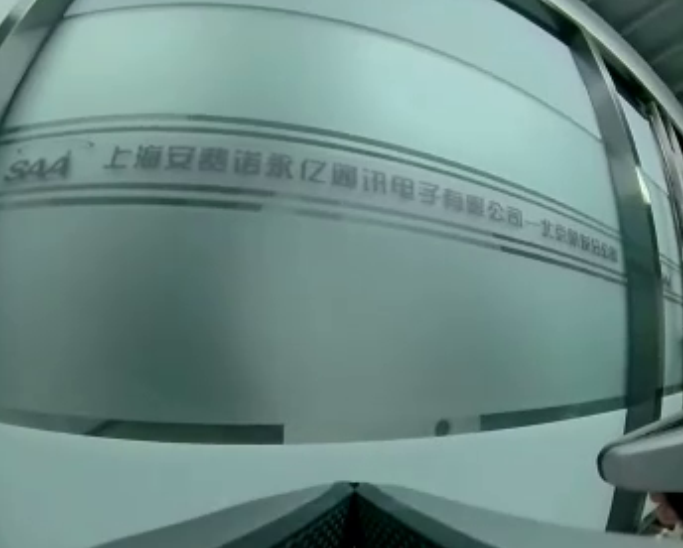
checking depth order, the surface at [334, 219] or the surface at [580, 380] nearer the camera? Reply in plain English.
The surface at [334, 219] is closer to the camera.
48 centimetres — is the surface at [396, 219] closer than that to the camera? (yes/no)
No
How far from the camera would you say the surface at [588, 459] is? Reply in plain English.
The surface at [588, 459] sits about 65.6 centimetres away.
